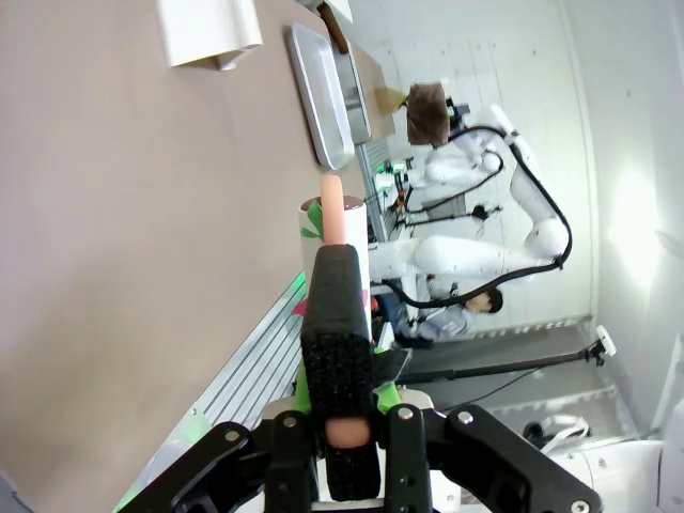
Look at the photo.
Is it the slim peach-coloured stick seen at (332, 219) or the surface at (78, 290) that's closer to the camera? The slim peach-coloured stick seen at (332, 219).
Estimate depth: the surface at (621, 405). 9.4 feet.
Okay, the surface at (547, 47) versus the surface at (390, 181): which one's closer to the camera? The surface at (390, 181).
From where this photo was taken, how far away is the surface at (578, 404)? 10.0 feet.
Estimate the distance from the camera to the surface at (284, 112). 2.3 feet.
